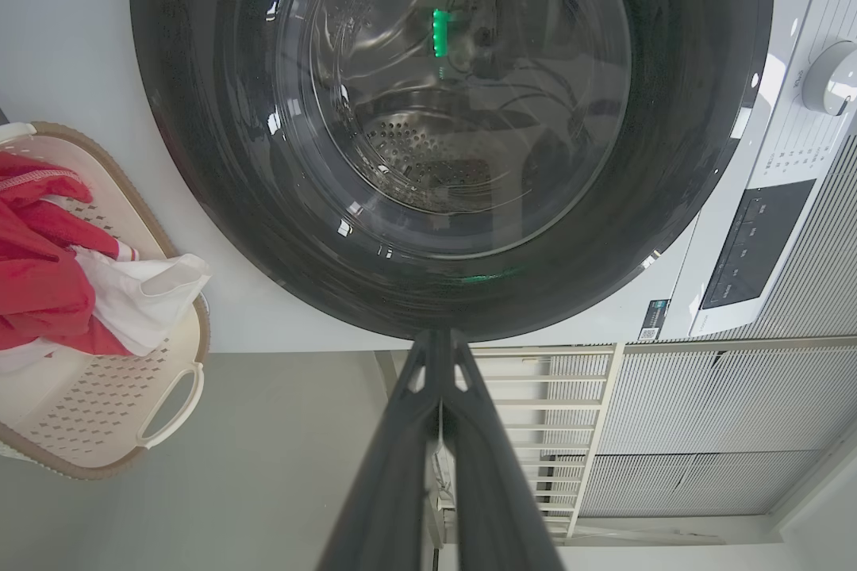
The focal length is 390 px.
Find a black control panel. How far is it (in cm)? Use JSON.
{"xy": [756, 241], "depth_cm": 42.4}
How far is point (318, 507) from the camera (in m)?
1.126
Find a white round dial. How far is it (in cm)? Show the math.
Pixel: (843, 75)
Edge pixels: (830, 114), (851, 42)
Span in the image = sqrt((851 - 830)^2 + (114 - 42)^2) = 75 px
True span: about 5.8 cm
Distance from the camera = focal length * true span / span in the image = 390 * 5.8 / 75 = 30.2 cm
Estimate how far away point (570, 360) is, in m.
1.832
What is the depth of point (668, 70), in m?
0.300
